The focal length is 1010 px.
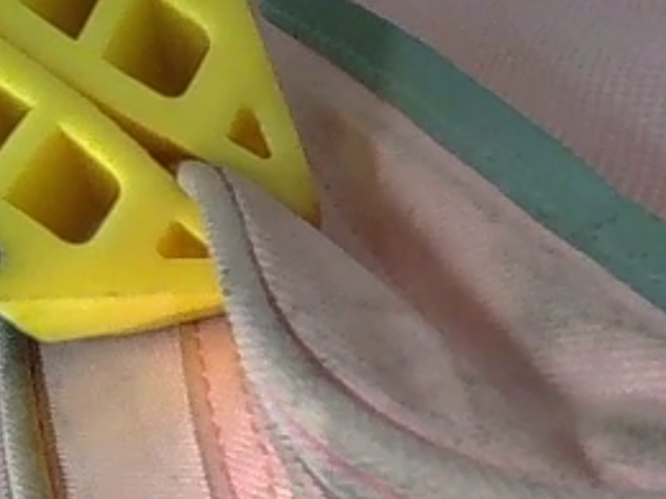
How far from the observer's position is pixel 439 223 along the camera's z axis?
0.127 metres

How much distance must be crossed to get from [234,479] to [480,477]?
0.128 ft

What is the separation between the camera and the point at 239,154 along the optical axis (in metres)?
0.125

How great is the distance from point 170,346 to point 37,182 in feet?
0.085

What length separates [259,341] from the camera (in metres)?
0.095

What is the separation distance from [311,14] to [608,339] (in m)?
0.089

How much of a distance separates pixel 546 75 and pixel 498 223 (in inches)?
2.01

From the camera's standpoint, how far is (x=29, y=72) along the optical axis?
0.381ft

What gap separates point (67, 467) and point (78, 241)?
0.093 feet

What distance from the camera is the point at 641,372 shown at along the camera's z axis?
3.92 inches

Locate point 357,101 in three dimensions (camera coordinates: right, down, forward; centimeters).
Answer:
(0.4, -2.1, 15.2)

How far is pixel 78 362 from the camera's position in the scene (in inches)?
5.29

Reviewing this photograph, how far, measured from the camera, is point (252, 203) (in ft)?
0.379

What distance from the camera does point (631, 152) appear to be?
0.145 meters

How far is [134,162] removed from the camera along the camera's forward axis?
120 millimetres

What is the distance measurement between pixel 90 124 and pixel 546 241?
0.054 metres

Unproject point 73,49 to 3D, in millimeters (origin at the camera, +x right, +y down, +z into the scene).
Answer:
(-29, -22, 119)

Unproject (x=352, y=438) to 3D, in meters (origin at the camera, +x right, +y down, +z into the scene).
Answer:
(0.002, 0.016, 0.085)
